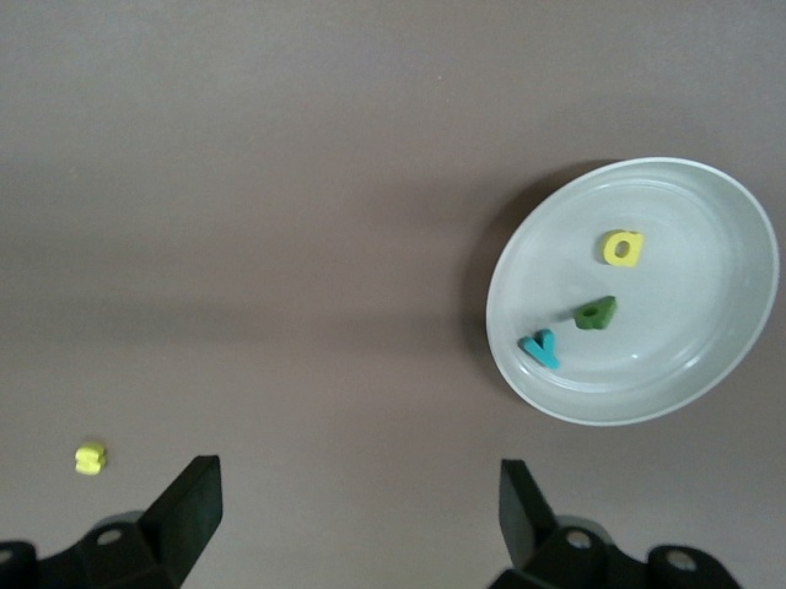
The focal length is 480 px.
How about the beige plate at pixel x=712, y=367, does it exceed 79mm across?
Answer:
yes
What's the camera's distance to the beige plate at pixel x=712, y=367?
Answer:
approx. 350mm
